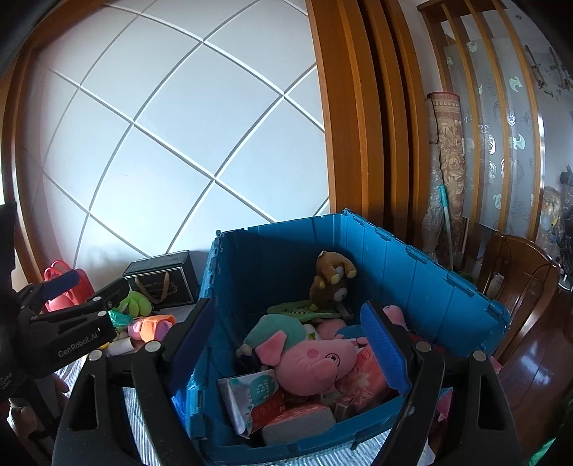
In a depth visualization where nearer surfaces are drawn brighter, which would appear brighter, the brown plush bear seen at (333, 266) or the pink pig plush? the pink pig plush
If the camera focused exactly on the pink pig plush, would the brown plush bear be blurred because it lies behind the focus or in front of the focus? behind the focus
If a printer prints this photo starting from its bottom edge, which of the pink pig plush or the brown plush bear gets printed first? the pink pig plush
